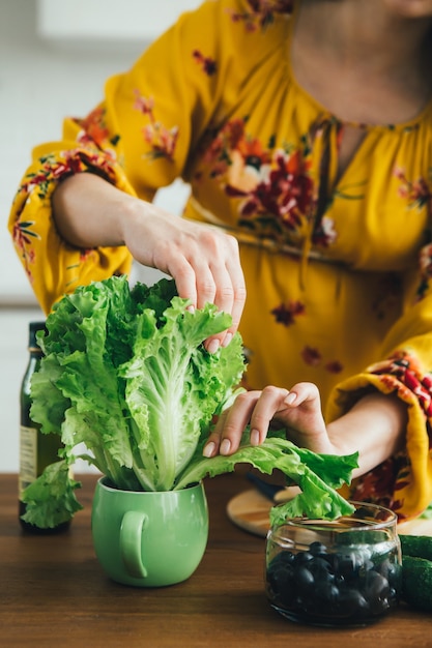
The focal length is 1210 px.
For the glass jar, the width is 0.10 m.
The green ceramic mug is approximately 0.09 m in width.
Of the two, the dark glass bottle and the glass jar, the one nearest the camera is the glass jar.
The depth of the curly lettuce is 0.94 m.
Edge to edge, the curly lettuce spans 0.21 m.
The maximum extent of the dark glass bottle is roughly 0.20 m.
